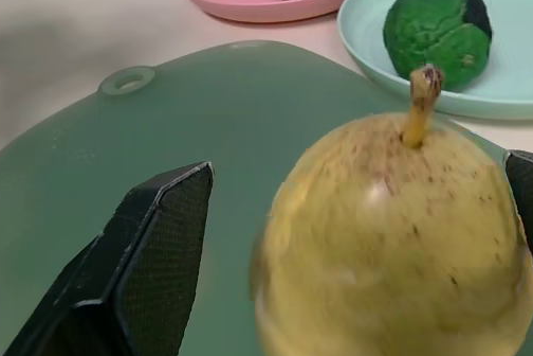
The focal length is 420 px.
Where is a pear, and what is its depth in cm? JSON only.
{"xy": [397, 244], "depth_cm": 7.5}
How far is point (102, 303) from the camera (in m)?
0.06
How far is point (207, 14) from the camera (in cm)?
35.2
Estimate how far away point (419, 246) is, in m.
0.07
